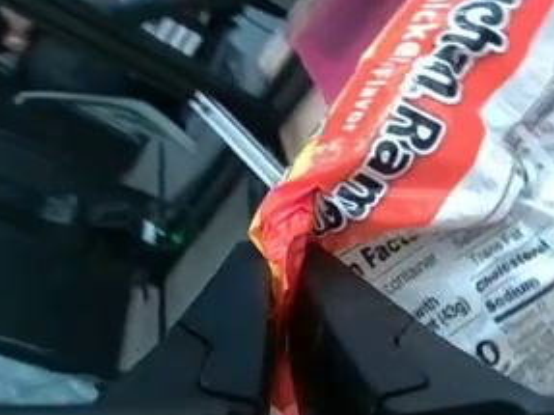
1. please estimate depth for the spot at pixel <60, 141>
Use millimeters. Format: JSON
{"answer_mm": 3470}
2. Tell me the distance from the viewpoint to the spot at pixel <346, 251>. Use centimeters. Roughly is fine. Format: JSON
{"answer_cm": 10}
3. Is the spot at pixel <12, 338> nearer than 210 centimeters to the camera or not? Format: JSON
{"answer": false}
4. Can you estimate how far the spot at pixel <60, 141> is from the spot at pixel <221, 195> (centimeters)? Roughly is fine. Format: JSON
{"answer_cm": 295}
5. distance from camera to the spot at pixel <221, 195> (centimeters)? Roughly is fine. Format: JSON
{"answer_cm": 78}
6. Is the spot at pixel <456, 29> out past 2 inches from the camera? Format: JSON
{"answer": true}
